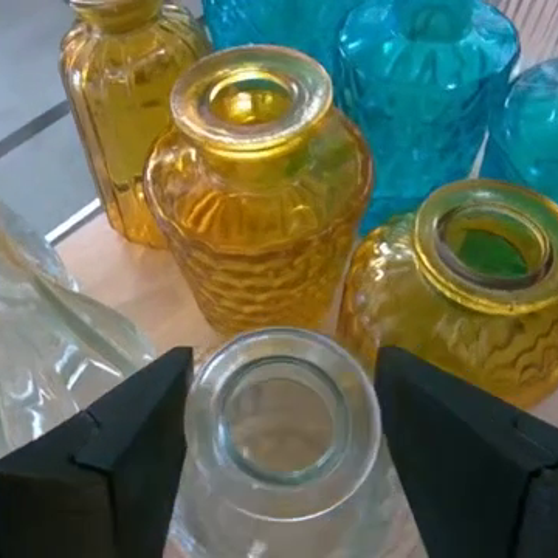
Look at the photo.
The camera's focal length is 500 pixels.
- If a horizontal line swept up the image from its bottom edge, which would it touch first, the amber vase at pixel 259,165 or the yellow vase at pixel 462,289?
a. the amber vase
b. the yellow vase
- b. the yellow vase
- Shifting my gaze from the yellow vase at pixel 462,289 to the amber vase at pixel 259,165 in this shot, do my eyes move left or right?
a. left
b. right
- a. left
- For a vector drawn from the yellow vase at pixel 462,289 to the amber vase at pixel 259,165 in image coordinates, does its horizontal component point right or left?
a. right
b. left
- b. left
